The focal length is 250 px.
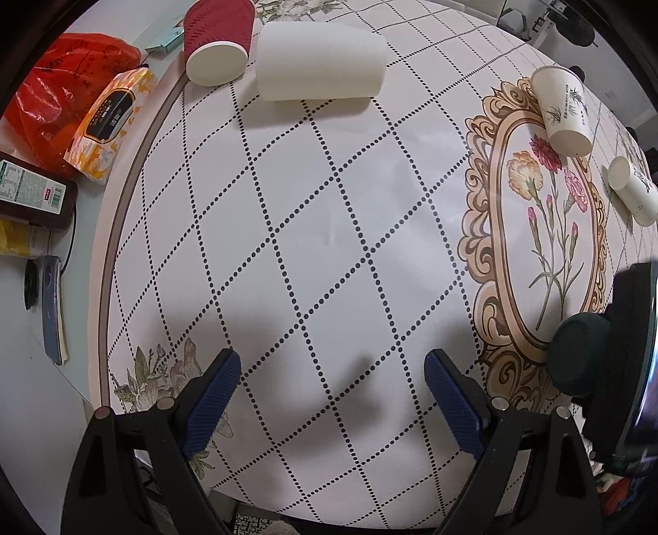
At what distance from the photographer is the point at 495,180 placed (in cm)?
16.5

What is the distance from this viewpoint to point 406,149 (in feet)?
0.56

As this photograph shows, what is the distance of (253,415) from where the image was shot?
168 millimetres

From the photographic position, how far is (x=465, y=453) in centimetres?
15.5

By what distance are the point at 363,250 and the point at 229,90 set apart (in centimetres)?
20.7

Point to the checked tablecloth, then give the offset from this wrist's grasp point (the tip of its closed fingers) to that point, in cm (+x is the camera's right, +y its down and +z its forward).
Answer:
[329, 231], offset (-0.1, -6.8, 4.1)

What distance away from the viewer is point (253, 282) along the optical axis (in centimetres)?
17.3

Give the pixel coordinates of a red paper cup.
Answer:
(218, 41)

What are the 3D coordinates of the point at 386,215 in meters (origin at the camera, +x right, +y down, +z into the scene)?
(0.039, -0.045, 0.169)

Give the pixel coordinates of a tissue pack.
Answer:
(109, 124)

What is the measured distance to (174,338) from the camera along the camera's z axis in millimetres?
175

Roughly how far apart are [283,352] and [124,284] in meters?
0.17

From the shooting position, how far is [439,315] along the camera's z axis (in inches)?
6.45

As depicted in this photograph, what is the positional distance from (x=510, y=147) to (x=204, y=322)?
304mm

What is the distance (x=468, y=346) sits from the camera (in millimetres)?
161

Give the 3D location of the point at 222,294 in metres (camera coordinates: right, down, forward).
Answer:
(-0.079, 0.011, 0.174)

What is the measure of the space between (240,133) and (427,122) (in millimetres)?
158

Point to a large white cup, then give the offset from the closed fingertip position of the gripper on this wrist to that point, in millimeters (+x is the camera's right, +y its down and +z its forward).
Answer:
(321, 62), offset (-6, -182, -7)
